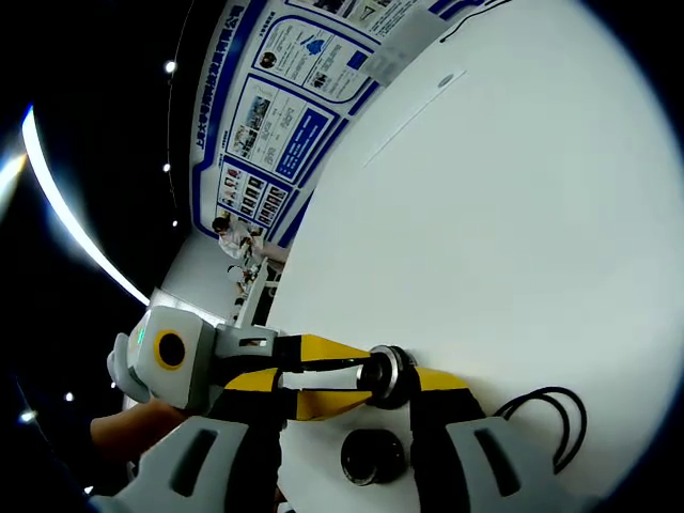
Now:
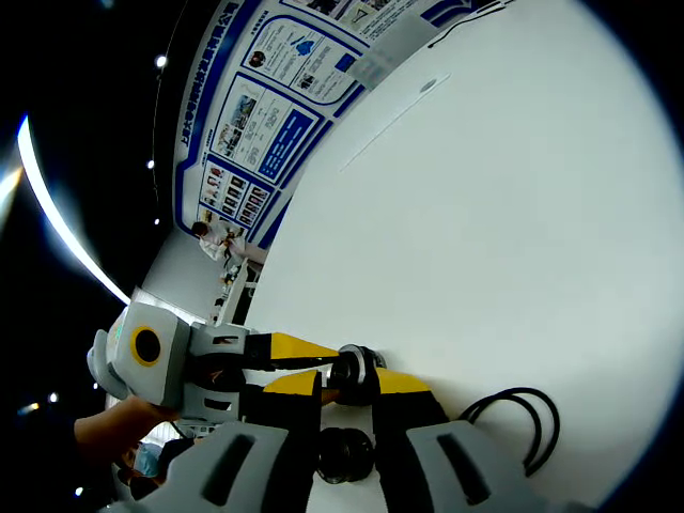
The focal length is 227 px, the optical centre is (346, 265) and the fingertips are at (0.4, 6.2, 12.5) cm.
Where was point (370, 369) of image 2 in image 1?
[404, 368]
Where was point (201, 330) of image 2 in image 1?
[226, 332]
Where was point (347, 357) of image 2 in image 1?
[379, 358]
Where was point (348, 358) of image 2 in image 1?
[380, 359]
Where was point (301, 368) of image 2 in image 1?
[330, 369]
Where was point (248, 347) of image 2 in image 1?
[277, 349]
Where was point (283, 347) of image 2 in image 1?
[314, 349]
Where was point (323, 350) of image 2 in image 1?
[354, 351]
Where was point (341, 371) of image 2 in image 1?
[372, 372]
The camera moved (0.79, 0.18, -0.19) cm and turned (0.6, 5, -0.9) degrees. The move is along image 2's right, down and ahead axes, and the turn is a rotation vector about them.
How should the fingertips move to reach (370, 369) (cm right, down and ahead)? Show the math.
In image 1: (404, 368)
Lens distortion: too large to triangulate
Depth by eye ~ 12.5 cm
Right of the camera ~ 1.4 cm
Down from the camera ~ 6.2 cm
Offset = (right, down, depth) - fingertips = (1.4, 6.2, 12.5) - (0.4, 6.2, 12.5) = (1.0, 0.0, 0.0) cm
Between the fingers? yes
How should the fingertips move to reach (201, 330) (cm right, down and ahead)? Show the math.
In image 1: (226, 332)
Lens distortion: too large to triangulate
Depth by eye ~ 15.6 cm
Right of the camera ~ -12.1 cm
Down from the camera ~ 5.5 cm
Offset = (right, down, depth) - fingertips = (-12.1, 5.5, 15.6) - (0.4, 6.2, 12.5) = (-12.5, -0.7, 3.1) cm
Between the fingers? no
